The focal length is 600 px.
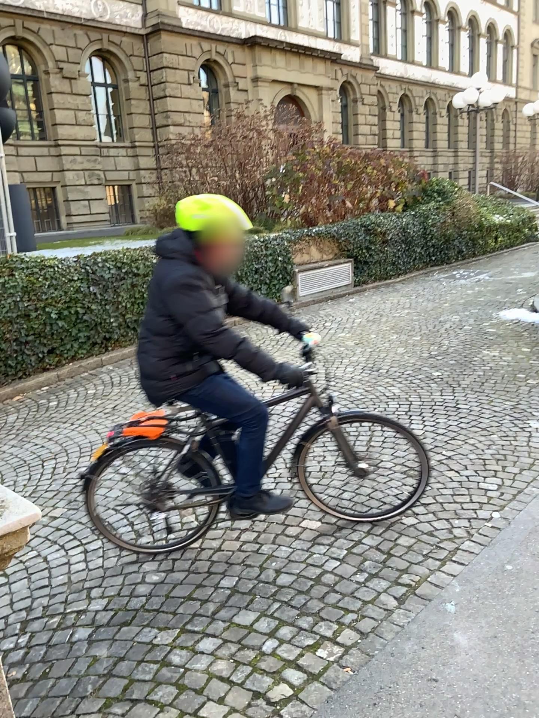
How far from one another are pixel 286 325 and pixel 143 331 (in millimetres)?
766

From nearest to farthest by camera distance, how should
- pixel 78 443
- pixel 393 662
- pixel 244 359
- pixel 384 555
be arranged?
1. pixel 393 662
2. pixel 244 359
3. pixel 384 555
4. pixel 78 443

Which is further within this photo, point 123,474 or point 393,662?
point 123,474

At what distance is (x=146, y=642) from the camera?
96.6 inches

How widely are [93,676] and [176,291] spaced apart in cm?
154

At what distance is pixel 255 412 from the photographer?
2.76m

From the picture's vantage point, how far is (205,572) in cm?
292

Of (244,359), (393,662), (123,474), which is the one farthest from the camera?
(123,474)

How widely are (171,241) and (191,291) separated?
234 mm

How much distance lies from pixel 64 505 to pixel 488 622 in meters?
2.75

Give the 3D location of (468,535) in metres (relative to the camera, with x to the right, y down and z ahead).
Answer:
(1.02, 0.94, 3.04)

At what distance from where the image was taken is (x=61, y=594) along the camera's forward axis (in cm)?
290

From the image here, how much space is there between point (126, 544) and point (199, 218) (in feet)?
6.08

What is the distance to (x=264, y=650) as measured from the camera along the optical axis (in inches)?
90.9

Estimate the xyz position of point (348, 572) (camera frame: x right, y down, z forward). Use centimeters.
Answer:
(37, 104, 279)

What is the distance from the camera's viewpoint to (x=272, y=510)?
2.94 meters

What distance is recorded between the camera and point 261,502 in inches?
116

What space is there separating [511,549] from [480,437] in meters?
1.50

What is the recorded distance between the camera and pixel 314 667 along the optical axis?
2195 mm

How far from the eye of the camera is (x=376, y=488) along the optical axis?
3650 mm

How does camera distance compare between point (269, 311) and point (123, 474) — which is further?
point (123, 474)

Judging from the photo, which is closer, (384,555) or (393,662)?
(393,662)

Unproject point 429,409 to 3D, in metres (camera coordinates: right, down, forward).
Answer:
(1.33, 0.48, 4.91)
